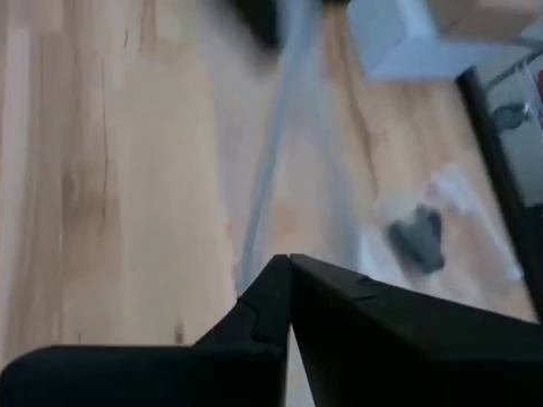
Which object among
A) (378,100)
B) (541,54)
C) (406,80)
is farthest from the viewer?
(541,54)

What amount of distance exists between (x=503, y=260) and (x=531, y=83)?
44.68 inches

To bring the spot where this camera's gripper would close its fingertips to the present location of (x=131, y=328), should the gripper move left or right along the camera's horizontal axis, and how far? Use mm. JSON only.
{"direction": "left", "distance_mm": 112}

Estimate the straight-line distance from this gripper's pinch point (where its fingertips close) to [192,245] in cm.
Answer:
21.7

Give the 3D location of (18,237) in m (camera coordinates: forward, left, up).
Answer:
(0.264, 0.191, -0.026)

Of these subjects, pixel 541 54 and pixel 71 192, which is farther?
pixel 541 54

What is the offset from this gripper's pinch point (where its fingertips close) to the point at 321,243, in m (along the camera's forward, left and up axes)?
(0.254, -0.044, -0.020)

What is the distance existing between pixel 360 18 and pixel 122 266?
395 millimetres

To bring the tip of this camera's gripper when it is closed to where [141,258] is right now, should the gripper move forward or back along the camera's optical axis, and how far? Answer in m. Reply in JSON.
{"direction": "forward", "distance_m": 0.185}

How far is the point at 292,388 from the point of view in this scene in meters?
0.31

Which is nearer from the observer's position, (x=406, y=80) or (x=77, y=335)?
(x=77, y=335)

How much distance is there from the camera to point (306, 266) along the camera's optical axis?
0.09 meters

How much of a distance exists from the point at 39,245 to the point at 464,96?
540 mm

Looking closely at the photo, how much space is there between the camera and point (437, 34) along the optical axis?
407 millimetres

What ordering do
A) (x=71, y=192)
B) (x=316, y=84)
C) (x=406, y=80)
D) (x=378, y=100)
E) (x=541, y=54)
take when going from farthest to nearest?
1. (x=541, y=54)
2. (x=406, y=80)
3. (x=378, y=100)
4. (x=316, y=84)
5. (x=71, y=192)

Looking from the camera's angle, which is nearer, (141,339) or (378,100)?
(141,339)

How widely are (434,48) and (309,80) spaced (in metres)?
0.15

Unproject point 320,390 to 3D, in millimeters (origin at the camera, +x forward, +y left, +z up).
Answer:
(77, -10, -39)

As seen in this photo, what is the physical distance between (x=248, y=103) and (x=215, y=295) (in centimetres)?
19.9

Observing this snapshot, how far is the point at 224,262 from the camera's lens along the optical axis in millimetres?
319

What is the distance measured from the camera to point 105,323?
26.9 cm

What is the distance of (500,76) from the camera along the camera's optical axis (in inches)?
53.65

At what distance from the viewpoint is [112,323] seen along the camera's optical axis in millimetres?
271

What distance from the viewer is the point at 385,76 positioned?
46.6 centimetres

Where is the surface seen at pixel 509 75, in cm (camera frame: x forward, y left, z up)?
(133.7, -83.9, 45.4)

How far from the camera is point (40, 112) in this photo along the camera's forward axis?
0.30m

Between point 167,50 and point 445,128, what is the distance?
357 millimetres
